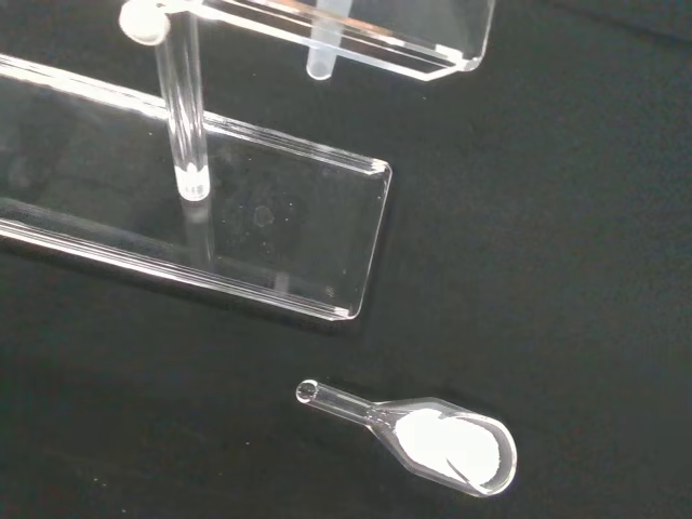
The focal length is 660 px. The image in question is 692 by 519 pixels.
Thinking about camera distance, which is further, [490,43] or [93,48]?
[490,43]

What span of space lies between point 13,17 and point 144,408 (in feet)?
0.78

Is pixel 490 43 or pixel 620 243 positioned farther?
pixel 490 43

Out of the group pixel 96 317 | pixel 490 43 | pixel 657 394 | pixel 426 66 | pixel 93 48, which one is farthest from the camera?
pixel 490 43

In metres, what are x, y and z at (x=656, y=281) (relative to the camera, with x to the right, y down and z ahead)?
(0.173, 0.012, 0.376)

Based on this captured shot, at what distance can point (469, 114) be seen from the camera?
402 millimetres

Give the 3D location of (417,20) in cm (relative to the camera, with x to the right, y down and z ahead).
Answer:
(1.8, -6.3, 17.4)

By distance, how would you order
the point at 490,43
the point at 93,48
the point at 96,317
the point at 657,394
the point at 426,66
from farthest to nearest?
the point at 490,43
the point at 93,48
the point at 657,394
the point at 96,317
the point at 426,66

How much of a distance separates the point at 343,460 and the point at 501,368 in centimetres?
9.4

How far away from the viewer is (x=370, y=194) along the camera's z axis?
14.41 inches

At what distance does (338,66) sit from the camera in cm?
40.0

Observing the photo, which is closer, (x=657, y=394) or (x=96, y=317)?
(x=96, y=317)

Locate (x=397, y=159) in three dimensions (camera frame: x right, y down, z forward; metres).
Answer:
(0.028, -0.058, 0.381)

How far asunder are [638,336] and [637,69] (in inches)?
7.36

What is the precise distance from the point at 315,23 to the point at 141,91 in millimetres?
225

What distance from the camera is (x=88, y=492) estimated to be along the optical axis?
0.942 ft

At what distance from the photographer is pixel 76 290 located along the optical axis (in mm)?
321

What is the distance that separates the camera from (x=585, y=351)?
35.1 cm

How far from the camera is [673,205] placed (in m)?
0.40

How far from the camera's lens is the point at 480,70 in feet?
1.37

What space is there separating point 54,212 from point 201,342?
10.0 cm

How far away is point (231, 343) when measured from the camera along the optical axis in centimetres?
32.2

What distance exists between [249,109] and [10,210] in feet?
0.44
